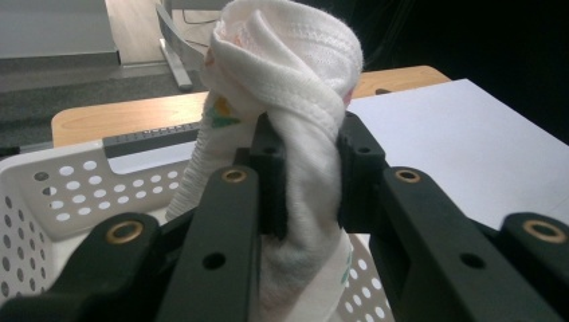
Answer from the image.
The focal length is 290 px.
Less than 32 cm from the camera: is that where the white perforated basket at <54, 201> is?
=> yes
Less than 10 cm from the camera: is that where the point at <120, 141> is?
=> no
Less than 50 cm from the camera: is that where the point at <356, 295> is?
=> yes
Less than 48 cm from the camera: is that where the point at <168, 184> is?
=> yes
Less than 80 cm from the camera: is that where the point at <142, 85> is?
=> no
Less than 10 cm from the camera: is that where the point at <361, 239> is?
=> no
